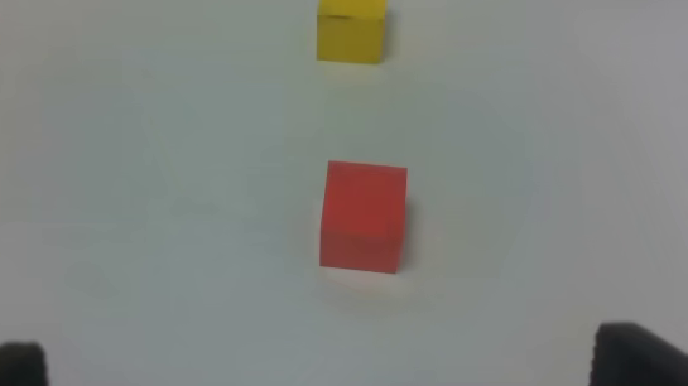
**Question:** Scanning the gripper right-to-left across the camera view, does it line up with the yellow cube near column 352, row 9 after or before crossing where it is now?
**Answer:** Before.

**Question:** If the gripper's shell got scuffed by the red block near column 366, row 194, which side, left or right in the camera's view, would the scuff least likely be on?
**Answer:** Left.

